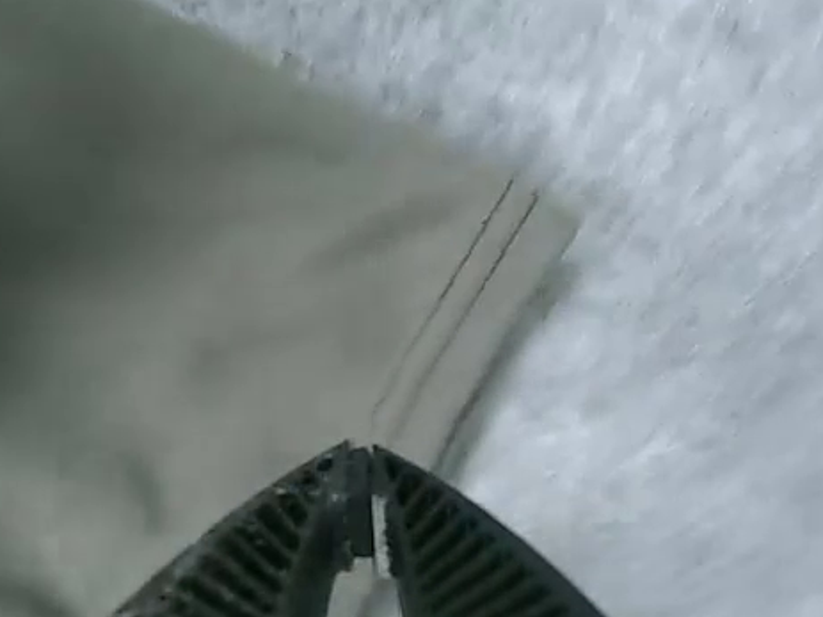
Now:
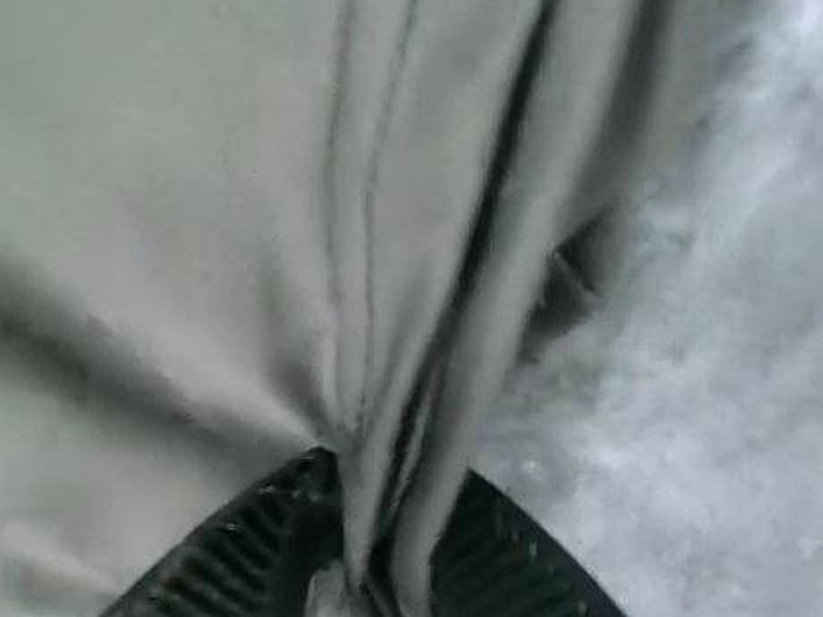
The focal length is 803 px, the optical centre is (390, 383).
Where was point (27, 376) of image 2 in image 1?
[57, 445]
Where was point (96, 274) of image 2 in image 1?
[139, 393]
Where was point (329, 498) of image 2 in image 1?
moved
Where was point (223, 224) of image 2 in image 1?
[229, 383]
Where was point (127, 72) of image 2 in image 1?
[209, 296]
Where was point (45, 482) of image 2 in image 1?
[33, 520]
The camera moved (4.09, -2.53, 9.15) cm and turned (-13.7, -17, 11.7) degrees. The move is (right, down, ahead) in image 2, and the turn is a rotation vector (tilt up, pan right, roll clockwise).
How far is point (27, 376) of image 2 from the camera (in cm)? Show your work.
Match in image 1: (57, 445)
Lens distortion: small
With the camera's turn undone = (57, 445) rotated by (13.7, 17, -11.7) degrees = (310, 293)
Disparity in x = 310 - 27 = 283 px
Pixels from centre = 310 - 390 = -80 px
Depth = (focal length * move right - pixels from centre * move ahead) / disparity = (803 * 4.09 - (-80) * 9.15) / 283 = (3284.27 - (-732)) / 283 = 4016.27 / 283 = 14.2 cm
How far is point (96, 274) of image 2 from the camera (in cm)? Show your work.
Match in image 1: (139, 393)
Lens distortion: small
With the camera's turn undone = (139, 393) rotated by (13.7, 17, -11.7) degrees = (370, 228)
Disparity in x = 370 - 96 = 274 px
Pixels from centre = 370 - 390 = -20 px
Depth = (focal length * move right - pixels from centre * move ahead) / disparity = (803 * 4.09 - (-20) * 9.15) / 274 = (3284.27 - (-183)) / 274 = 3467.27 / 274 = 12.7 cm
